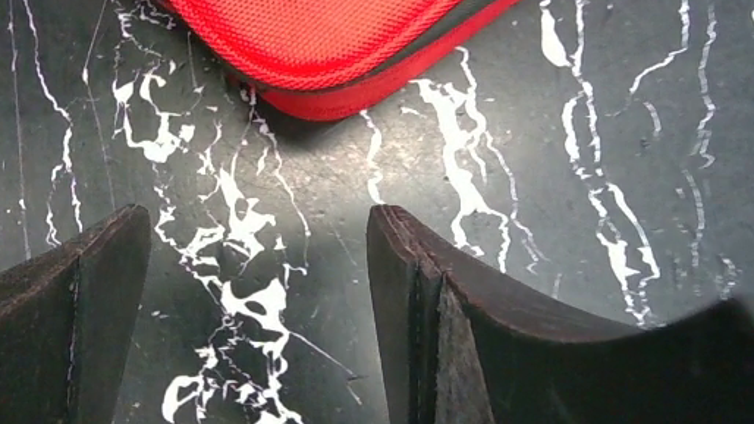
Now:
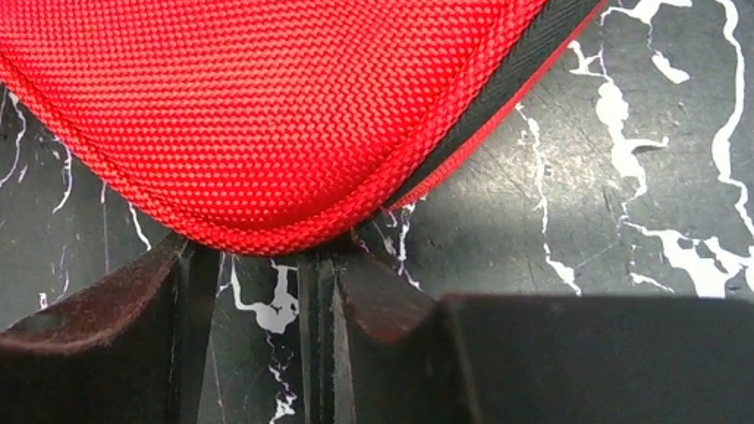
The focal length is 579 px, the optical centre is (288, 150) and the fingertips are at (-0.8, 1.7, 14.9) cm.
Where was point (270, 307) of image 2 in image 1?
[155, 143]
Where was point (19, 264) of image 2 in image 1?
out of view
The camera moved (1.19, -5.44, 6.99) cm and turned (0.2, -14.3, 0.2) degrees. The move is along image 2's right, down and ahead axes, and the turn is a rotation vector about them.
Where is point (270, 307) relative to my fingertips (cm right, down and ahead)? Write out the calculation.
Same point in image 1: (155, 143)
Lens distortion: small
Corrected for the turn = (155, 143) rotated by (-0.2, 14.3, -0.2) degrees = (302, 145)
Disparity in y = 145 - 307 = -162 px
Pixels from centre = 145 - 150 = -5 px
Depth = (focal length · move down - pixels from centre · move ahead) / disparity = (579 · (-5.44) - (-5) · 6.99) / (-162) = (-3149.76 - (-34.95)) / (-162) = -3114.81 / (-162) = 19.2 cm
Right of the camera = (x - centre x) · depth / focal length = (270 - 288) · 19.2 / 579 = -0.6 cm
Down from the camera = (y - centre y) · depth / focal length = (307 - 150) · 19.2 / 579 = 5.2 cm
Offset = (right, down, depth) - fingertips = (-0.6, 5.2, 19.2) - (-0.8, 1.7, 14.9) = (0.2, 3.5, 4.3) cm
Would closing now pinch that exact spot? no
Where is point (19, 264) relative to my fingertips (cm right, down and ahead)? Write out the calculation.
Same point in image 1: out of view, so can't triangulate
Depth ≈ 22.0 cm
Right of the camera = (x - centre x) · depth / focal length = (19 - 288) · 22.0 / 579 = -10.2 cm
Down from the camera = (y - centre y) · depth / focal length = (264 - 150) · 22.0 / 579 = 4.3 cm
Offset = (right, down, depth) - fingertips = (-10.2, 4.3, 22.0) - (-0.8, 1.7, 14.9) = (-9.4, 2.6, 7.1) cm
Would closing now pinch that exact spot? no
